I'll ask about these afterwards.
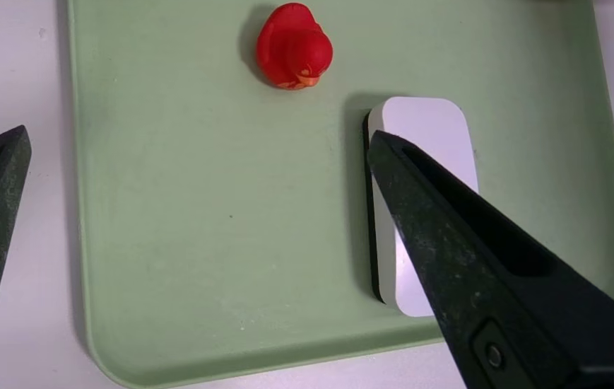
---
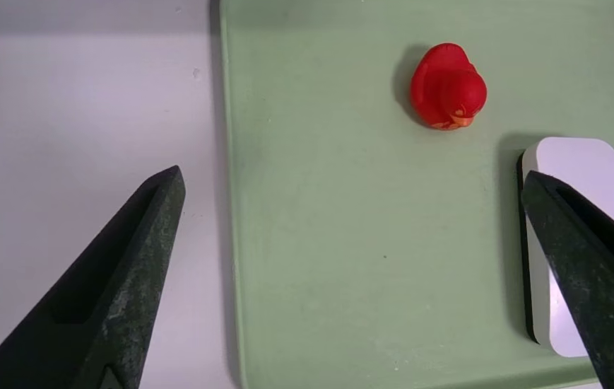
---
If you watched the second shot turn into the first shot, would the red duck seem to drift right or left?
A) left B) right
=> A
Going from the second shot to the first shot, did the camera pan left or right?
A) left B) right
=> B
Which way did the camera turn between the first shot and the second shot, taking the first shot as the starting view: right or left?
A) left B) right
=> A
